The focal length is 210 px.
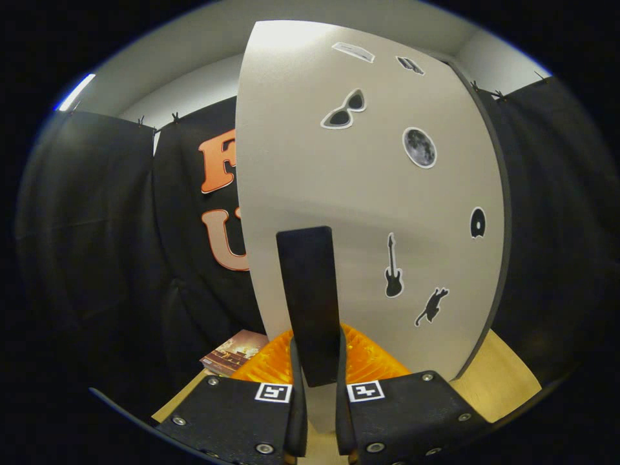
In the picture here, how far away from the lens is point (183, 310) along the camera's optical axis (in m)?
0.828

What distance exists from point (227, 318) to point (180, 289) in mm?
281

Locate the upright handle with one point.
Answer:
(309, 303)

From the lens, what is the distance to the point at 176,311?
0.796m

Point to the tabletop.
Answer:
(496, 381)

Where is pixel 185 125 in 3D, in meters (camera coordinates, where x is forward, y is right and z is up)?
(0.966, -0.765, 0.752)

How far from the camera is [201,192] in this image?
3.086 feet

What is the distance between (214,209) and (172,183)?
347 mm

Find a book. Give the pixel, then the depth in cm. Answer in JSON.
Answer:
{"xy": [232, 352], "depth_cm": 53.3}

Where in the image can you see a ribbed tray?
(370, 361)

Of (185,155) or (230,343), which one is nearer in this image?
(230,343)

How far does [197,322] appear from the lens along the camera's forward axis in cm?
85.3

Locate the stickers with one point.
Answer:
(418, 147)

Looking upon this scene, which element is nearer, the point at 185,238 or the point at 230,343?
the point at 230,343

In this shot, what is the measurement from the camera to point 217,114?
912 mm

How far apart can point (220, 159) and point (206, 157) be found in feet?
0.332

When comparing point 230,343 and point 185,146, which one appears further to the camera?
point 185,146

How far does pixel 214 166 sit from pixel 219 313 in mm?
815

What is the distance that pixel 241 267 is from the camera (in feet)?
2.960

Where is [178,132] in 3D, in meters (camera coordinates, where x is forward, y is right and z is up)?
(0.973, -0.814, 0.714)

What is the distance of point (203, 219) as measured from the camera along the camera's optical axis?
928 mm

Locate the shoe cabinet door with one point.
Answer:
[373,194]

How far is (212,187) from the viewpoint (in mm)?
930
